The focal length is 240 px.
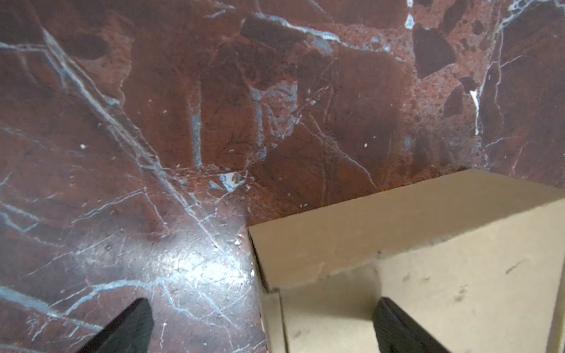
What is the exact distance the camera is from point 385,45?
12.9 cm

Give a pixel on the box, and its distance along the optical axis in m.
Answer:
[477, 296], 0.115 m

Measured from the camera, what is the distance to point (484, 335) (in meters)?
0.126

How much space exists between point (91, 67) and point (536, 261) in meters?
0.213

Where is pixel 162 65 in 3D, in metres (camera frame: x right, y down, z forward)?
(-0.052, -0.045, 0.100)

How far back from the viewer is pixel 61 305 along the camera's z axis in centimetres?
10.9

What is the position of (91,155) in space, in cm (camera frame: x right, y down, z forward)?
(-8.4, -0.9, 9.9)

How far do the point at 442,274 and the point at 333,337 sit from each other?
0.051m

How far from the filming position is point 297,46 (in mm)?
116

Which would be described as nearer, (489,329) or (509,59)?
(489,329)

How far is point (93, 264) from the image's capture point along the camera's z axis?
110mm

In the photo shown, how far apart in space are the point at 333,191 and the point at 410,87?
6.8 cm

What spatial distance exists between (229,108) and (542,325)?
193 millimetres

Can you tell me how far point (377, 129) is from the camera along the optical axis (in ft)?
0.458

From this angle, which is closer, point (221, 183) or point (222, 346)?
point (221, 183)

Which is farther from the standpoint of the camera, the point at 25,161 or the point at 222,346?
the point at 222,346

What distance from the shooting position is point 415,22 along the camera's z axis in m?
0.131

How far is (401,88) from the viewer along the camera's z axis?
13.8 cm
